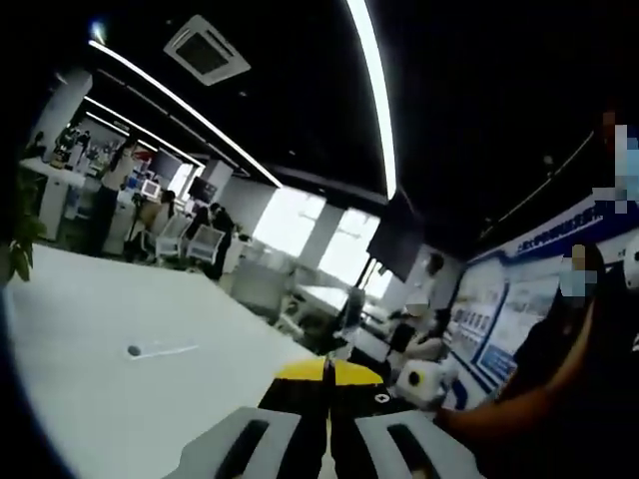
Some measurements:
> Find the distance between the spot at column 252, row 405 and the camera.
The image puts the spot at column 252, row 405 at a depth of 1.4 feet.
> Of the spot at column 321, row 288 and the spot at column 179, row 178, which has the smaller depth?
Out of the spot at column 321, row 288 and the spot at column 179, row 178, closest to the camera is the spot at column 321, row 288.
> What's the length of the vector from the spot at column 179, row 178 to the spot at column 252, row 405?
A straight line from the spot at column 179, row 178 to the spot at column 252, row 405 would be 23.5 feet long.
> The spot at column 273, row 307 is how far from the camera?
The z-distance from the camera to the spot at column 273, row 307 is 5.3 feet.
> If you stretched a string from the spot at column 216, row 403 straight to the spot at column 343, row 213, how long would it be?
In the real scene, the spot at column 216, row 403 and the spot at column 343, row 213 are separated by 16.9 feet, point to point.
